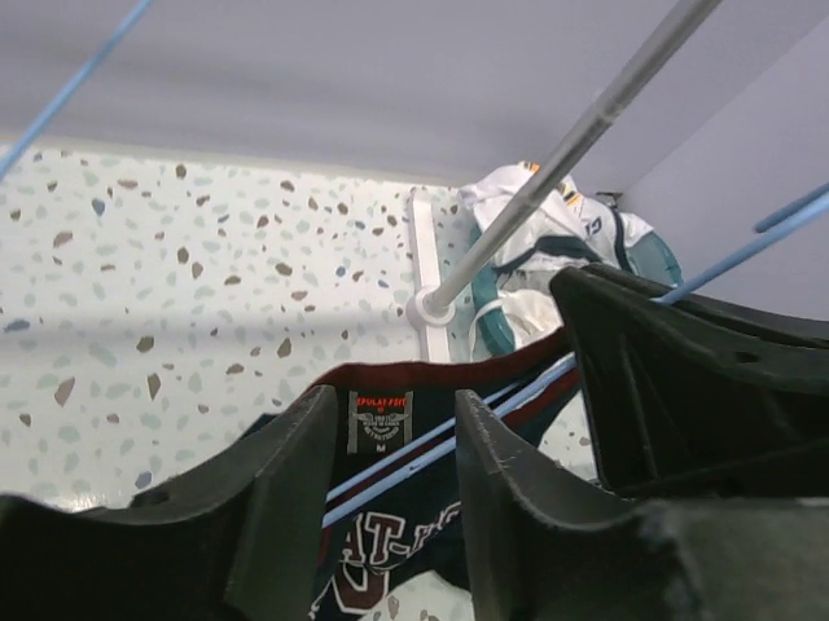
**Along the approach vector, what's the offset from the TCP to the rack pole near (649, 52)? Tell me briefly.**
The rack pole near (649, 52): 25.8 centimetres.

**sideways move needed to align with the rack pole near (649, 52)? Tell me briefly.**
Roughly 15.6 centimetres to the right.

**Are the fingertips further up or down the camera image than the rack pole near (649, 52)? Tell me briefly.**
The fingertips are further down in the camera image.

